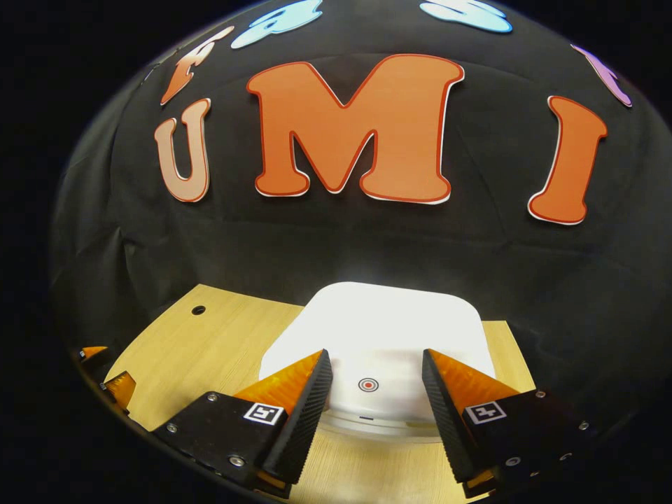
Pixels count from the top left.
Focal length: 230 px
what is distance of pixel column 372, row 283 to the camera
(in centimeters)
Around 48.6 cm
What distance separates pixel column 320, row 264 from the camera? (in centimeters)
Around 49.4 cm
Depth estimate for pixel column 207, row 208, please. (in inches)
Around 19.3 in
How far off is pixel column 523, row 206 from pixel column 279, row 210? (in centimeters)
Around 45.6 cm
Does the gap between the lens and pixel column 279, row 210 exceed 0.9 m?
No
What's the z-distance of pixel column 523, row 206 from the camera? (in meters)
Around 0.276 m
